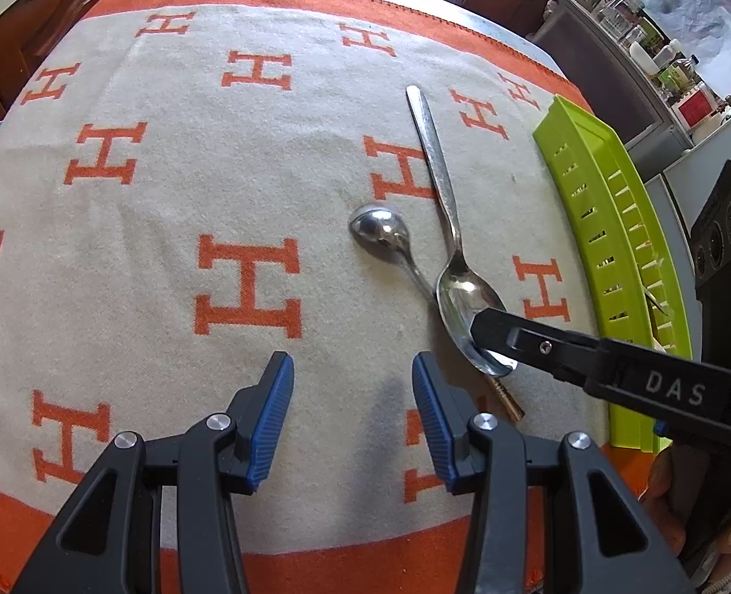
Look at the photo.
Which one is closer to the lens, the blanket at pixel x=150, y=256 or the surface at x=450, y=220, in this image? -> the blanket at pixel x=150, y=256
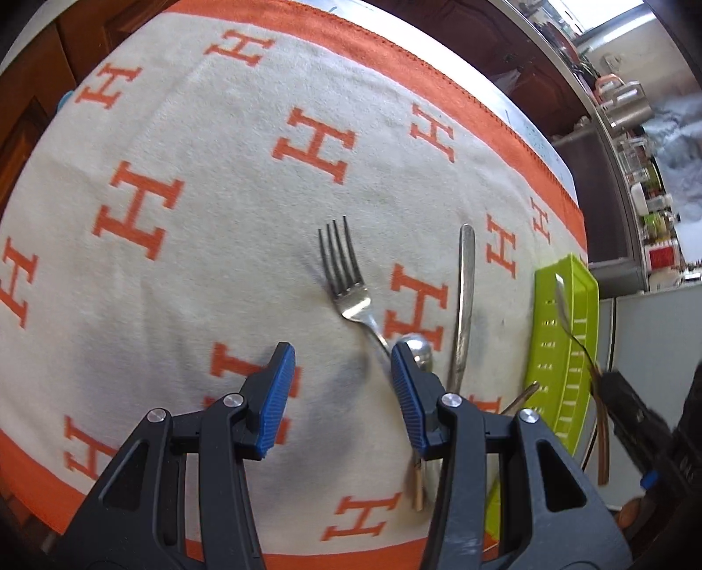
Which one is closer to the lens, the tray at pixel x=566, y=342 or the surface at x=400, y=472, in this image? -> the surface at x=400, y=472
